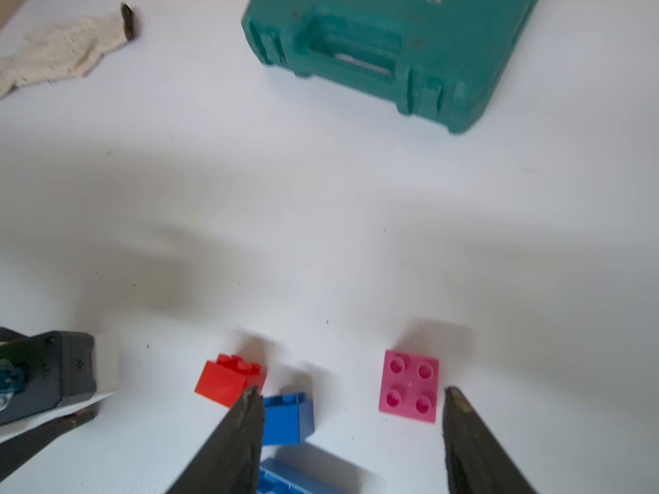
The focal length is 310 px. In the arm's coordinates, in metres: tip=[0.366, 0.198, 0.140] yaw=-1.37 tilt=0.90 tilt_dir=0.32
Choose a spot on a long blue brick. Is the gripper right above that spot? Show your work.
Long blue brick: pixel (303, 491)
Going straight down, the gripper lands at: (376, 398)
Gap right in the image ≈ -0.045 m
Gap up in the image ≈ -0.047 m
Image right, in the arm's axes = (cos(yaw), sin(yaw)) = (cos(-1.37), sin(-1.37)) = (0.199, -0.980)
Image up, in the arm's axes = (-sin(yaw), cos(yaw)) = (0.980, 0.199)
Move = gap right × image right + gap up × image up = -0.045 × (0.199, -0.980) + (-0.047) × (0.980, 0.199) = (-0.055, 0.035) m
Target = tip + move = (0.366, 0.198) + (-0.055, 0.035) = (0.311, 0.233) m
Distance to move = √((-0.055)² + 0.035²) = 0.065 m
Lined up (within 0.02 m)? 0.065 ≥ 0.02, so no
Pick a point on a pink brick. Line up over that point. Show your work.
Pink brick: pixel (408, 386)
Going straight down, the gripper lands at: (376, 398)
Gap right in the image ≈ 0.018 m
Gap up in the image ≈ 0.005 m
Image right, in the arm's axes = (cos(yaw), sin(yaw)) = (cos(-1.37), sin(-1.37)) = (0.199, -0.980)
Image up, in the arm's axes = (-sin(yaw), cos(yaw)) = (0.980, 0.199)
Move = gap right × image right + gap up × image up = 0.018 × (0.199, -0.980) + 0.005 × (0.980, 0.199) = (0.008, -0.017) m
Target = tip + move = (0.366, 0.198) + (0.008, -0.017) = (0.374, 0.181) m
Distance to move = √(0.008² + (-0.017)²) = 0.019 m
Lined up before the move (within 0.02 m)? 0.019 < 0.02, so yes
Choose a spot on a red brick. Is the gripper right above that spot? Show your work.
Red brick: pixel (228, 382)
Going straight down, the gripper lands at: (376, 398)
Gap right in the image ≈ -0.095 m
Gap up in the image ≈ 0.007 m
Image right, in the arm's axes = (cos(yaw), sin(yaw)) = (cos(-1.37), sin(-1.37)) = (0.199, -0.980)
Image up, in the arm's axes = (-sin(yaw), cos(yaw)) = (0.980, 0.199)
Move = gap right × image right + gap up × image up = -0.095 × (0.199, -0.980) + 0.007 × (0.980, 0.199) = (-0.012, 0.094) m
Target = tip + move = (0.366, 0.198) + (-0.012, 0.094) = (0.354, 0.292) m
Distance to move = √((-0.012)² + 0.094²) = 0.095 m
Lined up (within 0.02 m)? 0.095 ≥ 0.02, so no
